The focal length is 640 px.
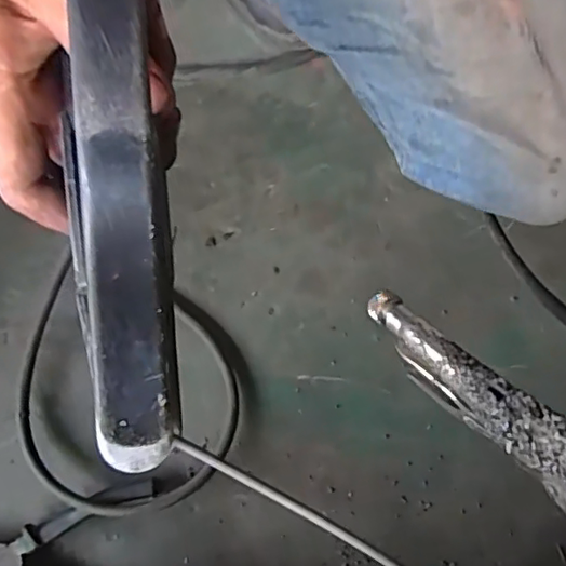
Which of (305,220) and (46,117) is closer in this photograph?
(46,117)

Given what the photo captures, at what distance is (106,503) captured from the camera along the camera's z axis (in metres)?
0.51

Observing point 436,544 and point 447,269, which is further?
point 447,269

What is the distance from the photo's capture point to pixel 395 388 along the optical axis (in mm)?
553

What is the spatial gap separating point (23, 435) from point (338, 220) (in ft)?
1.08

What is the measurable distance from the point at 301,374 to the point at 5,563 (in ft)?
0.92

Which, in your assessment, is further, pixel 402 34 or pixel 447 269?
pixel 447 269

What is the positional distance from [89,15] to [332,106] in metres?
0.43

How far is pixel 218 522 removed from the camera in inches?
20.43

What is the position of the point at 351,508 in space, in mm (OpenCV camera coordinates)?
(58, 189, 515)

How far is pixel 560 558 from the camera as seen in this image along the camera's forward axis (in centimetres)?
49.0

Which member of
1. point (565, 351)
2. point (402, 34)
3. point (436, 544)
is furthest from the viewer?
point (565, 351)

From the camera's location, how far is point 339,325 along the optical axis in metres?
0.58

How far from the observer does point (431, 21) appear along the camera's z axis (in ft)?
1.23

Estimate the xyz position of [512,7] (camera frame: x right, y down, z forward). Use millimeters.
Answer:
(124, -146, 362)

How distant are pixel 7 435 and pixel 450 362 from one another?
415mm

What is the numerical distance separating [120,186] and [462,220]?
435 mm

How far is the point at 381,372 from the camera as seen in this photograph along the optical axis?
559 millimetres

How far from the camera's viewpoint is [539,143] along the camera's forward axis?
1.250ft

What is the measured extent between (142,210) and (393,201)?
1.348 feet

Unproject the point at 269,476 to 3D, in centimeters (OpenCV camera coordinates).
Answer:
(-1.1, 16.6, 53.4)

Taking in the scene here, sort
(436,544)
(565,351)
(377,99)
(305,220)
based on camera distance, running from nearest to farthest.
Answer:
(377,99) < (436,544) < (565,351) < (305,220)

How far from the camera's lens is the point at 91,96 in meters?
0.23
